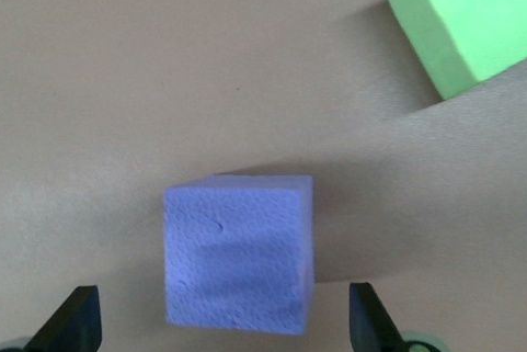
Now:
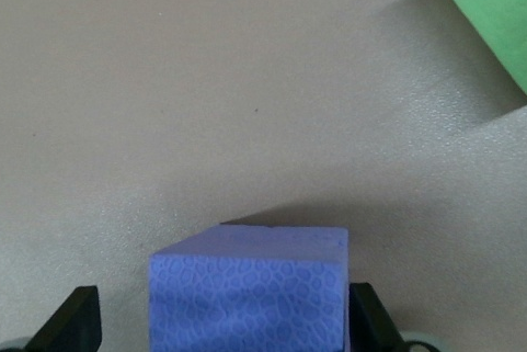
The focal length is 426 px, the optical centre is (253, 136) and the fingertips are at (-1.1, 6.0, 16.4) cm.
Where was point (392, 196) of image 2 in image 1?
[335, 164]
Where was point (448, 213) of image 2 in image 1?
[375, 179]
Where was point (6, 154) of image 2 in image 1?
[28, 107]
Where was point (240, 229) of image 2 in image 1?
[228, 177]
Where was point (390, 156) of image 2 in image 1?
[337, 133]
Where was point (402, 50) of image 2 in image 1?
[354, 52]
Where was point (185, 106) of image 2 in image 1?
[181, 81]
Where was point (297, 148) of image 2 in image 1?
[267, 121]
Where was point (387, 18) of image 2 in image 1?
[344, 25]
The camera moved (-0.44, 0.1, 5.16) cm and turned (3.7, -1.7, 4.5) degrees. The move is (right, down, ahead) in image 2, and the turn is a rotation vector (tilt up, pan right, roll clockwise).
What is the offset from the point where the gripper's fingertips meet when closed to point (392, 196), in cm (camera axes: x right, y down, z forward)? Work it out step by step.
Match in image 1: (335, 164)
Lens distortion: small
Corrected for the turn = (335, 164) rotated by (-3.7, 1.7, -4.5) degrees = (352, 185)
Disparity in x = 352 - 392 = -40 px
Pixels from centre = 352 - 253 = 99 px
Depth = (focal length * move right - pixels from centre * move ahead) / disparity = (426 * (-0.44) - 99 * 5.16) / (-40) = (-187.44 - 510.84) / (-40) = -698.28 / (-40) = 17.5 cm
Right of the camera = (x - centre x) * depth / focal length = (392 - 253) * 17.5 / 426 = 5.7 cm
Down from the camera = (y - centre y) * depth / focal length = (196 - 136) * 17.5 / 426 = 2.5 cm
From the fingertips = (right, down, depth) - fingertips = (5.7, 2.5, 17.5) - (-1.1, 6.0, 16.4) = (6.8, -3.5, 1.1) cm
Is that point where the fingertips would close? no
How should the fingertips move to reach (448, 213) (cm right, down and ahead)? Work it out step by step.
Match in image 1: (375, 179)
Lens distortion: small
Corrected for the turn = (375, 179) rotated by (-3.7, 1.7, -4.5) degrees = (394, 197)
Disparity in x = 394 - 448 = -54 px
Pixels from centre = 394 - 253 = 141 px
Depth = (focal length * move right - pixels from centre * move ahead) / disparity = (426 * (-0.44) - 141 * 5.16) / (-54) = (-187.44 - 727.56) / (-54) = -915 / (-54) = 16.9 cm
Right of the camera = (x - centre x) * depth / focal length = (448 - 253) * 16.9 / 426 = 7.7 cm
Down from the camera = (y - centre y) * depth / focal length = (213 - 136) * 16.9 / 426 = 3.1 cm
From the fingertips = (right, down, depth) - fingertips = (7.7, 3.1, 16.9) - (-1.1, 6.0, 16.4) = (8.8, -2.9, 0.5) cm
Is that point where the fingertips would close? no
